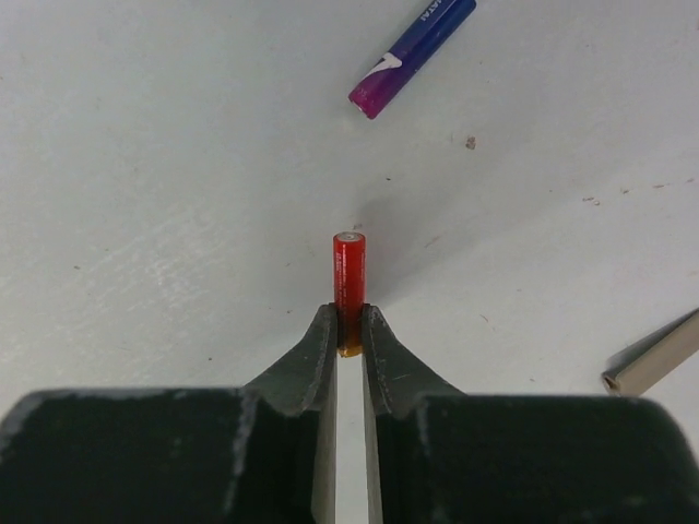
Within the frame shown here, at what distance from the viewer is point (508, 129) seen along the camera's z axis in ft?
0.477

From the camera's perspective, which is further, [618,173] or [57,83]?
[618,173]

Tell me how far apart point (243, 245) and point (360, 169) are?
47 millimetres

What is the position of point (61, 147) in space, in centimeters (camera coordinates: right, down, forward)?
(-8.3, -3.3, 12.0)

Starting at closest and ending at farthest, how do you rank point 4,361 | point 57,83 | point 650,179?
point 57,83 < point 4,361 < point 650,179

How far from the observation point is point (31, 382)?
152 millimetres

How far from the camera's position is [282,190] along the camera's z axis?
139 millimetres

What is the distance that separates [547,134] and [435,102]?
45 millimetres

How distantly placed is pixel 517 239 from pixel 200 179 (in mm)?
118

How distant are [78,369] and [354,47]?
145 mm

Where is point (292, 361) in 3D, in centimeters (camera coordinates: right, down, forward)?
(-1.4, 2.1, 9.4)

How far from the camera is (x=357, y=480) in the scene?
0.691 feet

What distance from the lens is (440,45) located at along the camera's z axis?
12.4 centimetres

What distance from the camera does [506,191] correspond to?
0.511ft

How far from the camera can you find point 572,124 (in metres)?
0.150

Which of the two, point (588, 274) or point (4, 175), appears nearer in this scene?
point (4, 175)

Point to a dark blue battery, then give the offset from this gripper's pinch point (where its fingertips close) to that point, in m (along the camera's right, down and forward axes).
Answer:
(410, 55), offset (0.017, -0.077, -0.029)

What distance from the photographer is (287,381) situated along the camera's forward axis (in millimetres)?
82

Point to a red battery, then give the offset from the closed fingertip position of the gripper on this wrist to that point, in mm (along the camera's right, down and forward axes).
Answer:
[348, 268], offset (0, -16, -14)
